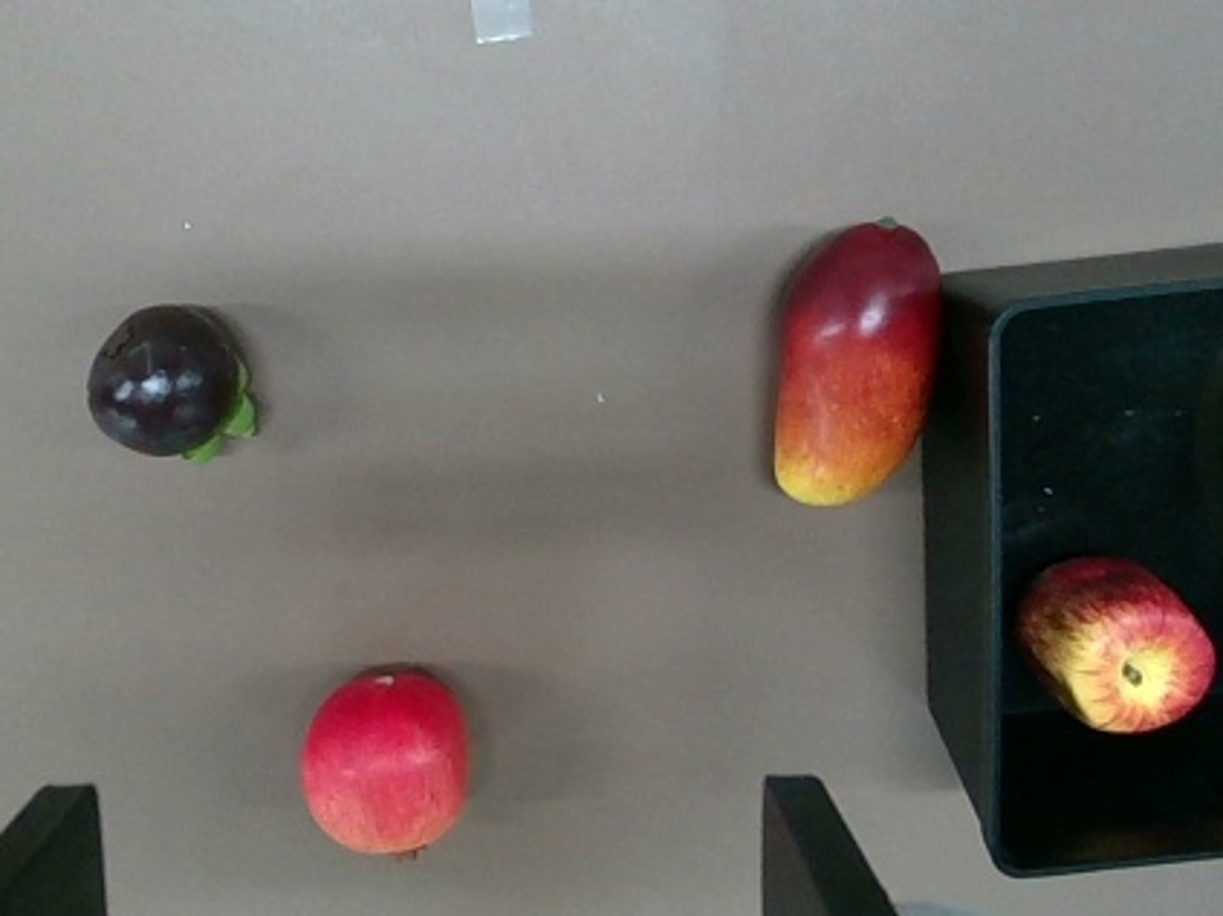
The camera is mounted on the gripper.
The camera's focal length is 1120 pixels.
> Is the pomegranate too wide for the fingers, given they open to 10 cm?
a. Yes
b. No
b.
> Considering only the image's vertical axis, to reach the box @ (x=964, y=544), which way does the pomegranate need to move?
a. up
b. down
a.
> The box @ (x=964, y=544) stays put; if you carried the pomegranate there, would you move it right or left across the image?
a. left
b. right
b.
